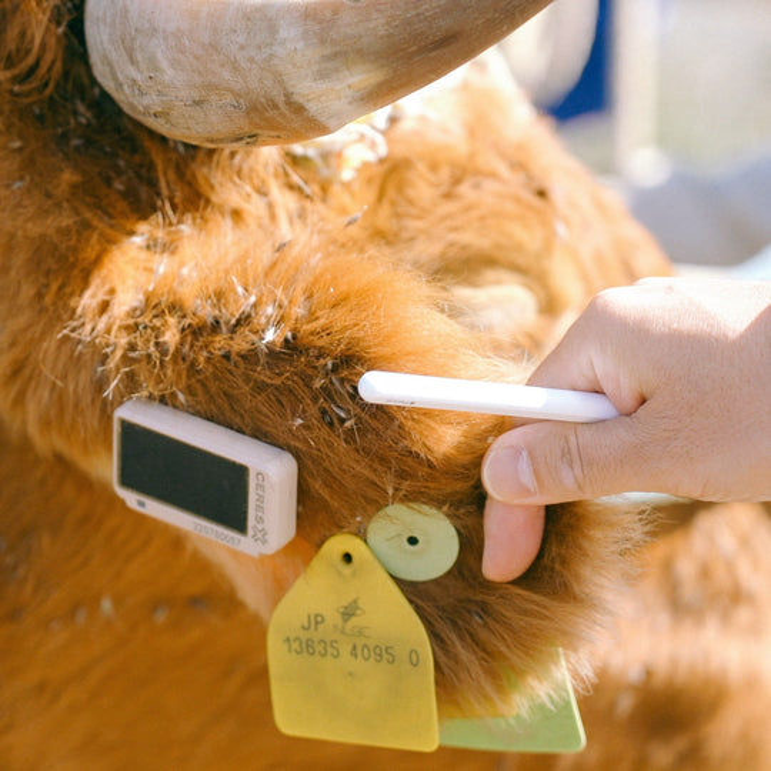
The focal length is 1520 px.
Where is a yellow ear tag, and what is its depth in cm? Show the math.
Position in the image: (350, 654)
Endpoints: (319, 551), (381, 746)
Size in the image = √((381 − 319)² + (746 − 551)²) = 205 px
Actual size ≈ 6.7 cm
Distance = focal length × actual size ÷ size in the image = 1520 × 6.7 ÷ 205 = 49.7 cm
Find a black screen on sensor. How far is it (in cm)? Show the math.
Position in the image: (183, 476)
Endpoints: (120, 444), (247, 510)
Size in the image = √((247 − 120)² + (510 − 444)²) = 143 px
Actual size ≈ 4.6 cm
Distance = focal length × actual size ÷ size in the image = 1520 × 4.6 ÷ 143 = 48.9 cm
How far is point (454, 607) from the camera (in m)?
0.488
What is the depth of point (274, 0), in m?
0.439
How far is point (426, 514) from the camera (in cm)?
47.7
